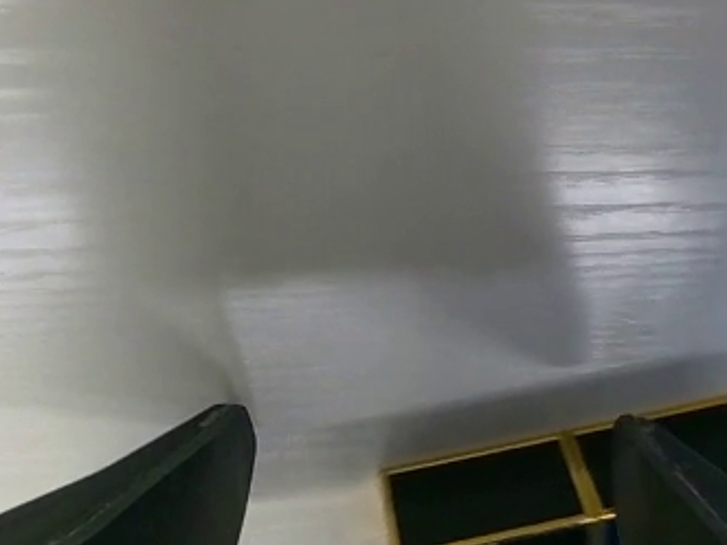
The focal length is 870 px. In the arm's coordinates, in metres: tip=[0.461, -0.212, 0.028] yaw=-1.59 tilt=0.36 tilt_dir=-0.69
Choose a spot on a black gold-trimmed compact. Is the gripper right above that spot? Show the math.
Black gold-trimmed compact: pixel (501, 532)
Where the gripper would land: (417, 401)
Gap right in the picture ~ 0.011 m
Gap up in the picture ~ -0.017 m
Picture right, in the arm's axes = (cos(yaw), sin(yaw)) = (cos(-1.59), sin(-1.59)) = (-0.019, -1.000)
Picture up, in the arm's axes = (-sin(yaw), cos(yaw)) = (1.000, -0.019)
Move = gap right * picture right + gap up * picture up = 0.011 * (-0.019, -1.000) + (-0.017) * (1.000, -0.019) = (-0.017, -0.011) m
New position = tip + move = (0.461, -0.212) + (-0.017, -0.011) = (0.444, -0.223) m
Distance to move = sqrt((-0.017)**2 + (-0.011)**2) = 0.02025 m
Lined up (within 0.02 m)? 0.02025 >= 0.02, so no
